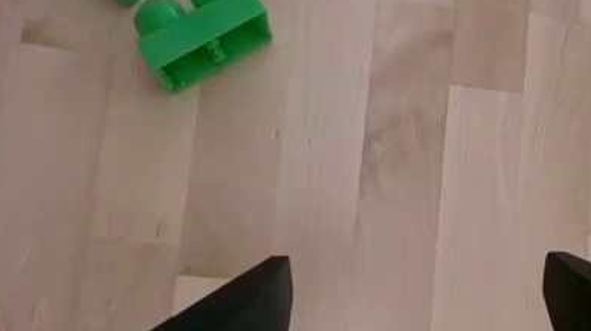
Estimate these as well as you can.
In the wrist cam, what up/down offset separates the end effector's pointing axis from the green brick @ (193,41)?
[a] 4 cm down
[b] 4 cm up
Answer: b
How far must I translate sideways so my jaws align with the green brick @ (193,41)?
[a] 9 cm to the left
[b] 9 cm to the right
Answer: a
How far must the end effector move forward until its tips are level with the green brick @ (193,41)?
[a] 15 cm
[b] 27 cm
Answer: a
